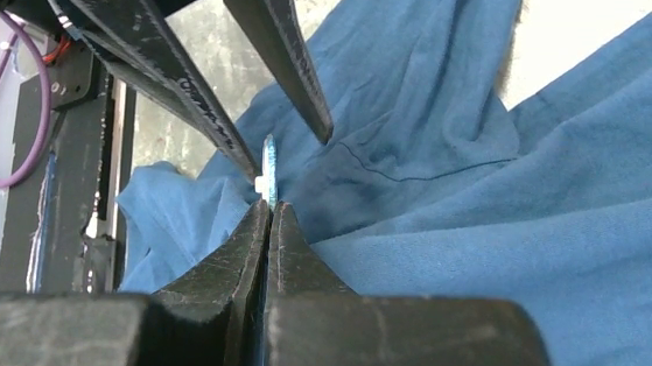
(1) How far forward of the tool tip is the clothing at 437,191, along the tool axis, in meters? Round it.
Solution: 0.04 meters
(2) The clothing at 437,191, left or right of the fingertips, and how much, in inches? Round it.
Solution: right 3 inches
